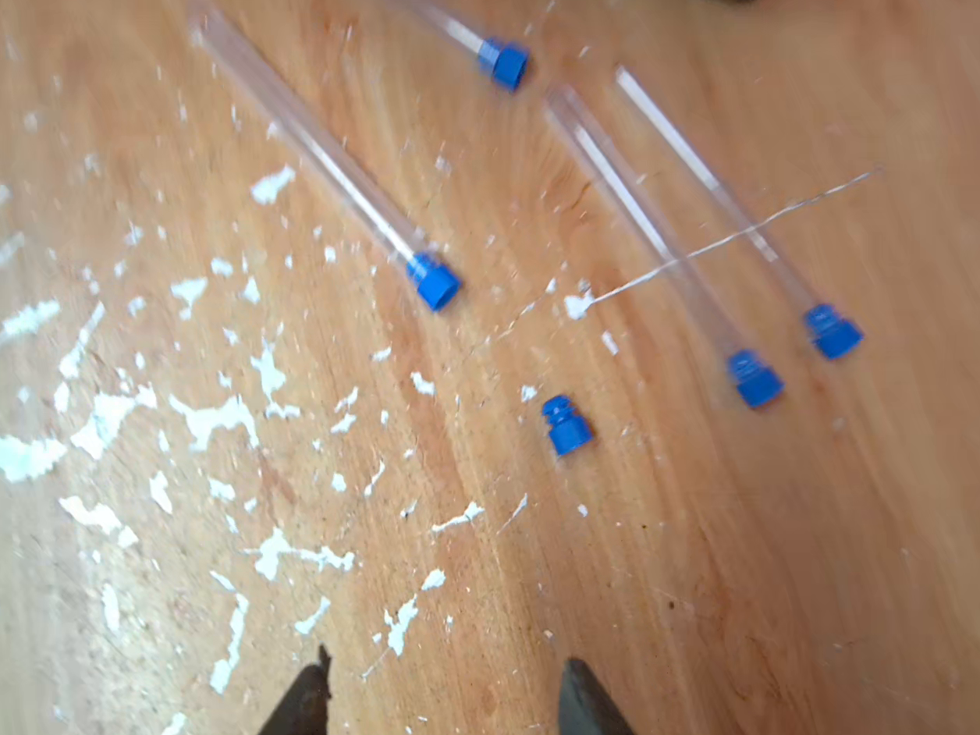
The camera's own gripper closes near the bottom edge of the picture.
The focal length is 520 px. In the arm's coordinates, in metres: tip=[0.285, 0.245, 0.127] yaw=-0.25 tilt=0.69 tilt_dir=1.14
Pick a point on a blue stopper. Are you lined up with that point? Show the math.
Blue stopper: at (567, 424)
Going straight down, the gripper lands at: (407, 596)
Offset right in the image ≈ 0.062 m
Offset up in the image ≈ 0.062 m
Image right, in the arm's axes = (cos(yaw), sin(yaw)) = (cos(-0.25), sin(-0.25)) = (0.969, -0.247)
Image up, in the arm's axes = (-sin(yaw), cos(yaw)) = (0.247, 0.969)
Move = offset right · image right + offset up · image up = 0.062 · (0.969, -0.247) + 0.062 · (0.247, 0.969) = (0.075, 0.045) m
Target = tip + move = (0.285, 0.245) + (0.075, 0.045) = (0.360, 0.290) m
Length of the move = √(0.075² + 0.045²) = 0.087 m
Lined up (within 0.02 m)? 0.087 ≥ 0.02, so no
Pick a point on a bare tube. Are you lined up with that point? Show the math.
Bare tube: at (598, 158)
Going straight down, the gripper lands at: (407, 596)
Offset right in the image ≈ 0.085 m
Offset up in the image ≈ 0.181 m
Image right, in the arm's axes = (cos(yaw), sin(yaw)) = (cos(-0.25), sin(-0.25)) = (0.969, -0.247)
Image up, in the arm's axes = (-sin(yaw), cos(yaw)) = (0.247, 0.969)
Move = offset right · image right + offset up · image up = 0.085 · (0.969, -0.247) + 0.181 · (0.247, 0.969) = (0.127, 0.154) m
Target = tip + move = (0.285, 0.245) + (0.127, 0.154) = (0.412, 0.399) m
Length of the move = √(0.127² + 0.154²) = 0.200 m
Lined up (within 0.02 m)? 0.200 ≥ 0.02, so no
